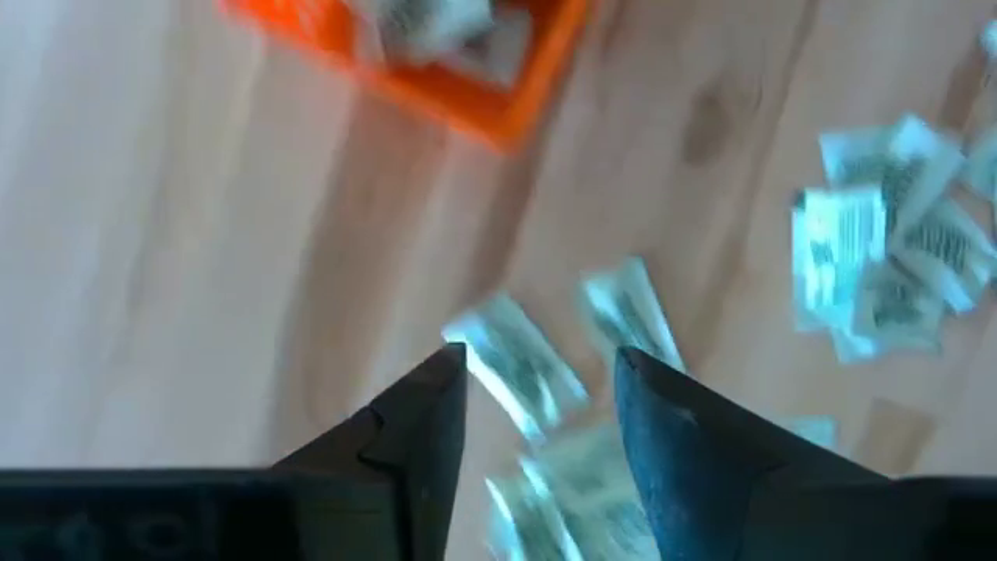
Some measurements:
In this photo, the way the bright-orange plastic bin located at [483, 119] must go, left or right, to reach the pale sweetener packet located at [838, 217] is right.
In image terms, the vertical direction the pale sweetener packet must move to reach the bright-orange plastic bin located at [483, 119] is up.
